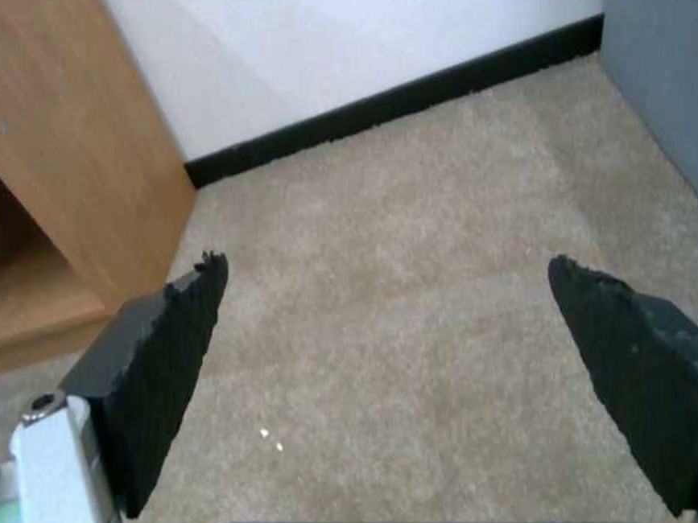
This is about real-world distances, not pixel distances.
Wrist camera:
Question: Distance from pixel (239, 205) to pixel (277, 339)?
Answer: 12.1 inches.

Question: Distance from pixel (30, 322) to pixel (641, 486)?
Answer: 32.7 inches.

Question: Distance from pixel (474, 269) to pixel (316, 426)?
Answer: 9.6 inches.

